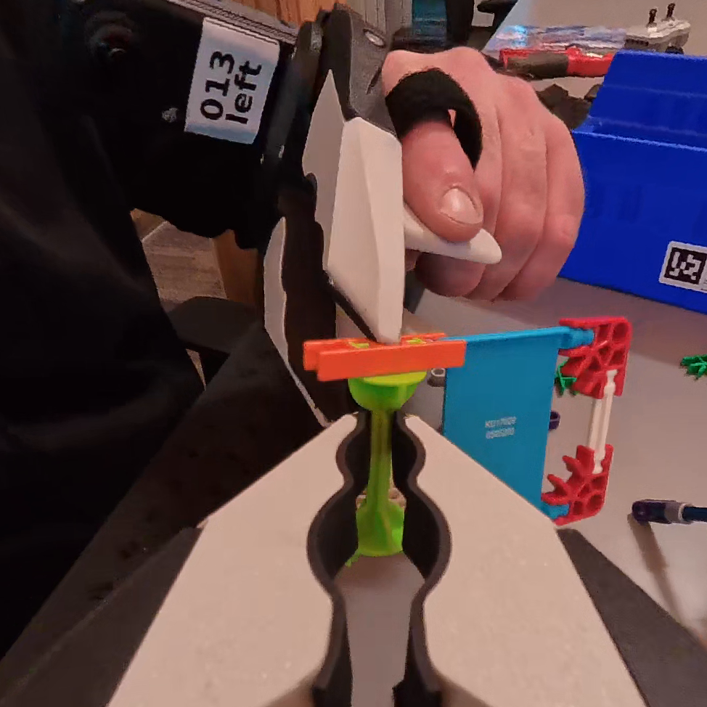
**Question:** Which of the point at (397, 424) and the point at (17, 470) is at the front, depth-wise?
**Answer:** The point at (397, 424)

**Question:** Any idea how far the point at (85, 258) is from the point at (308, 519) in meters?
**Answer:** 0.290m

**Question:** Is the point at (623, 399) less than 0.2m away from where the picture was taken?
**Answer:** No

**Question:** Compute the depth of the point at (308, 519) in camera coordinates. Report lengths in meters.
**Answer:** 0.092m

